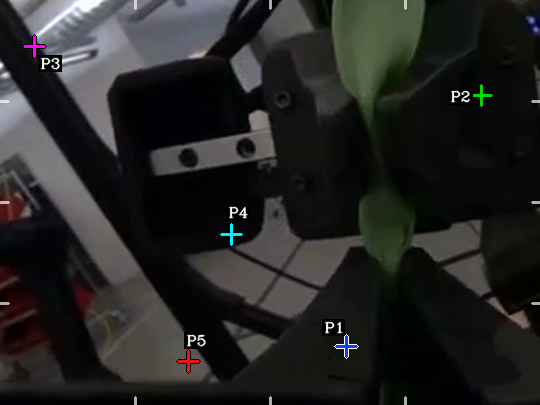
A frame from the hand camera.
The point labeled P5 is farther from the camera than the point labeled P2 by 135.9 inches.
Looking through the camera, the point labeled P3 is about 23.7 inches away.
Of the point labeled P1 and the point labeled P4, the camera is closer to the point labeled P1.
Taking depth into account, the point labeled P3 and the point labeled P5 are 126.4 inches apart.
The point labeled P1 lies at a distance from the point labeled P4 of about 4.8 inches.
